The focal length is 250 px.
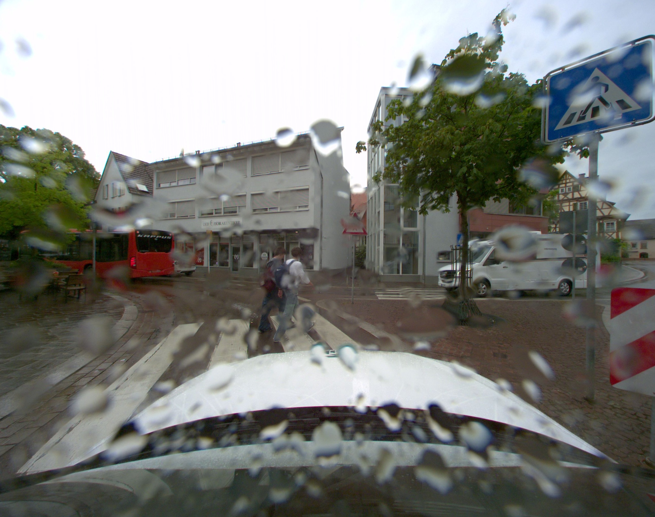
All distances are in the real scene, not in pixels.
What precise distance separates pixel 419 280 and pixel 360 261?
1032 centimetres

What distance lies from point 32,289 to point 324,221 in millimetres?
14314

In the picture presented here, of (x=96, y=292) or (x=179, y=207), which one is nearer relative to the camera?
(x=96, y=292)

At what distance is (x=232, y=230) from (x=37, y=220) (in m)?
9.46

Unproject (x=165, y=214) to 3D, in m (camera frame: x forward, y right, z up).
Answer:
(21.23, -14.41, 3.65)

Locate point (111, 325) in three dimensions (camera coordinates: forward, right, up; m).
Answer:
(5.41, -4.86, -1.50)

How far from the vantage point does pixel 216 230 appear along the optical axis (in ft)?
61.4

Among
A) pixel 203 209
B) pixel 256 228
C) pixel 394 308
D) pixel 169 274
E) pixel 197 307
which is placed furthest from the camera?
pixel 203 209

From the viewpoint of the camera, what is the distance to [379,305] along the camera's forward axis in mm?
7646

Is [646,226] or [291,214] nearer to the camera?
[291,214]

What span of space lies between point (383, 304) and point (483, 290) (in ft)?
16.1

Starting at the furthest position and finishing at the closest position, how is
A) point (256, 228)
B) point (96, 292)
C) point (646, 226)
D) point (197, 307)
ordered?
point (646, 226)
point (256, 228)
point (96, 292)
point (197, 307)

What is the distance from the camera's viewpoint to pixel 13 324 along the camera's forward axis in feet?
17.1

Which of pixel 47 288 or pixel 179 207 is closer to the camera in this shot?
pixel 47 288

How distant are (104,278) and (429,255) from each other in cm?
1876

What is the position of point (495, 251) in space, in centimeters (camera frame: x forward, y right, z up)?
(1257, 836, 30)

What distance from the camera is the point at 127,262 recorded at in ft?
42.8

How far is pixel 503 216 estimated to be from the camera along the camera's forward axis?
53.3ft

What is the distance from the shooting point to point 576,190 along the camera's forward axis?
3267cm

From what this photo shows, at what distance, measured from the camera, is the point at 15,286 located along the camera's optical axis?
32.3ft

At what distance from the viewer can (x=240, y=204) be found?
59.6ft

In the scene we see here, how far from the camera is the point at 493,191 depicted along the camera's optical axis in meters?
5.93

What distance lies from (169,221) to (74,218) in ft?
29.5
